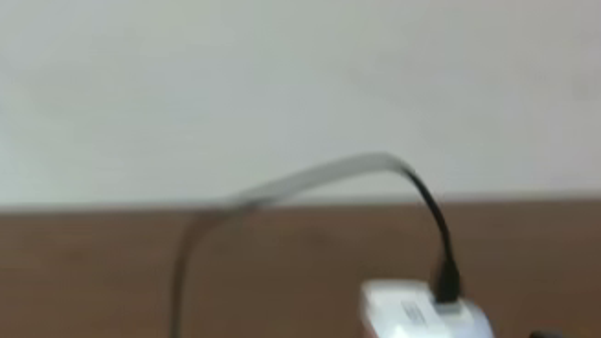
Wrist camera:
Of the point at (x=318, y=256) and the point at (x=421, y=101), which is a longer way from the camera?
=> point at (x=421, y=101)
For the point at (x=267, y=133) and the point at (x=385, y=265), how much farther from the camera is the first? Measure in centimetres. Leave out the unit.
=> 11.1
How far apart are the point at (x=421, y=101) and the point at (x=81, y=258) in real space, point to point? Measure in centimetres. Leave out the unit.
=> 37.3
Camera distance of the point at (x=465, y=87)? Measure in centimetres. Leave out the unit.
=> 64.2
